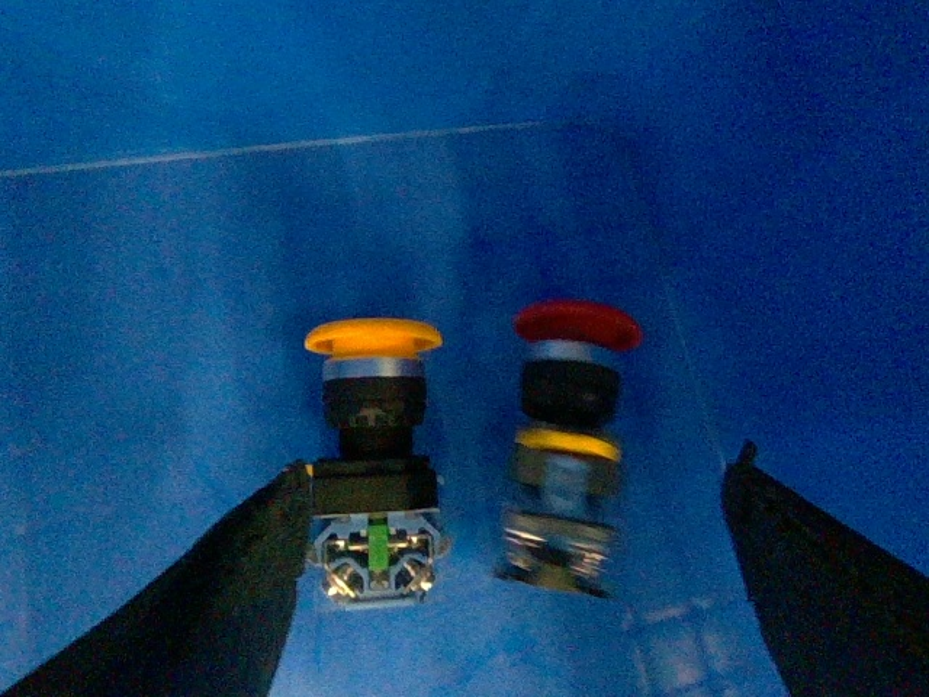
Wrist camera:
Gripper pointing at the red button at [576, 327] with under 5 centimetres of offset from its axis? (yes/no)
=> yes
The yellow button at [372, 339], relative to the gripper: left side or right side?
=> The yellow button at [372, 339]? left.
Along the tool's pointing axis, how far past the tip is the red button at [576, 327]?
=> Still 8.0 centimetres.
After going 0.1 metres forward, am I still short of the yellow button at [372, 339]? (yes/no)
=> no
